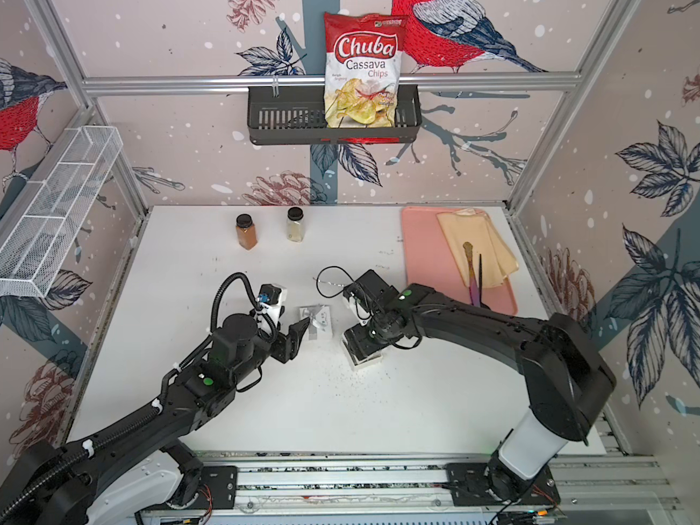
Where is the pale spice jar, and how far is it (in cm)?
(295, 223), 108.3 cm
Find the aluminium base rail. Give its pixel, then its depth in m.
(643, 484), 0.759 m
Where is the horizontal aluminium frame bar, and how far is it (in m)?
(515, 82), 0.935 m
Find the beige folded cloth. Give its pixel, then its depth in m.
(464, 225), 1.163 m
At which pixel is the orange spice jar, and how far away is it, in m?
(246, 232), 1.072 m
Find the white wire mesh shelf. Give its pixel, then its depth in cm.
(31, 257), 71.6 cm
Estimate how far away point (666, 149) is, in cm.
71.9
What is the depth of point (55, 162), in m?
0.823
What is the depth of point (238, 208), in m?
1.256
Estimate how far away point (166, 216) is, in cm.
123.1
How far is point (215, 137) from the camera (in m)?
1.081
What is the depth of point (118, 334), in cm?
98.3
